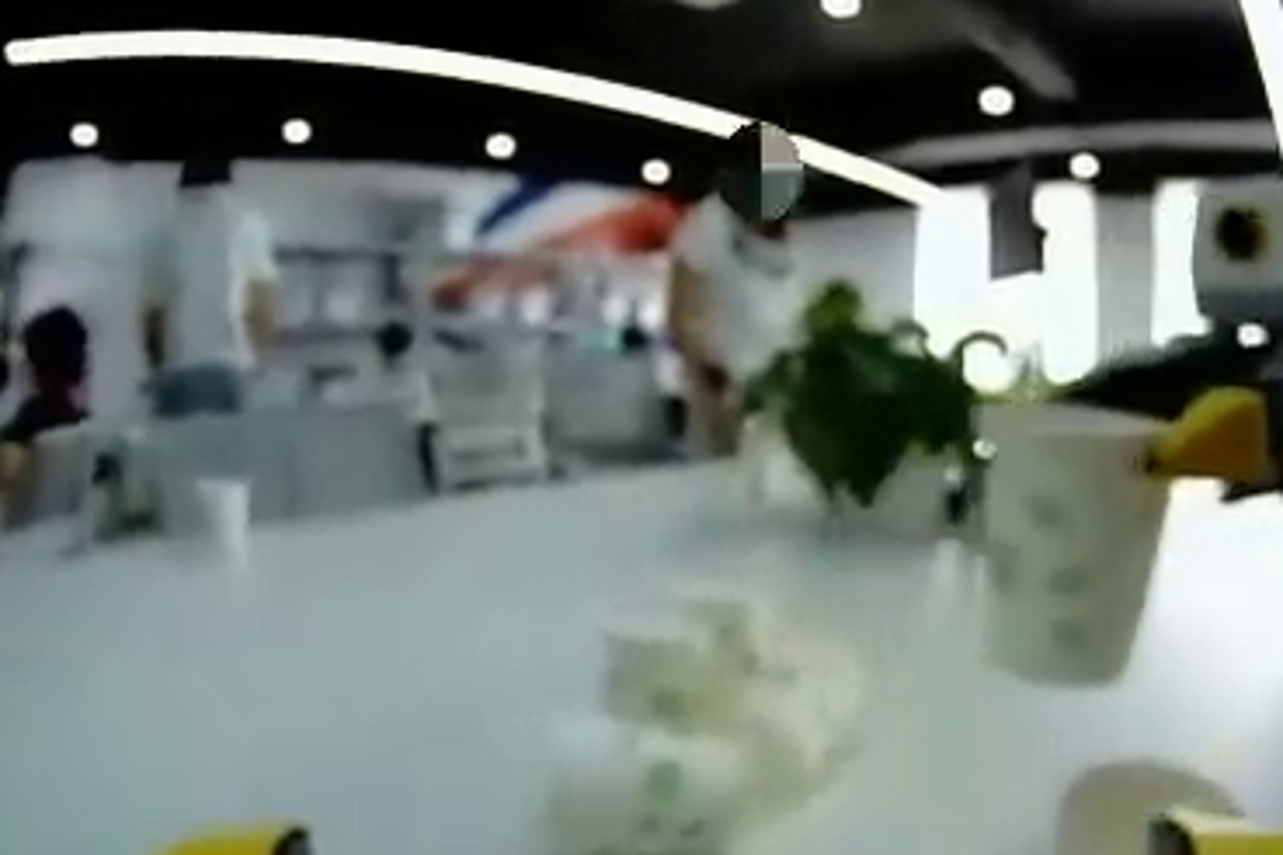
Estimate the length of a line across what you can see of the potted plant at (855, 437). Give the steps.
Actual span ≈ 24.6 cm
Opposite edges: (831, 505), (897, 322)
Apparent span = √((897 - 831)² + (505 - 322)²) = 195 px
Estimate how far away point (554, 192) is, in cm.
564.4
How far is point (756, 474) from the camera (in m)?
1.035
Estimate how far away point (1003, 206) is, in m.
2.134
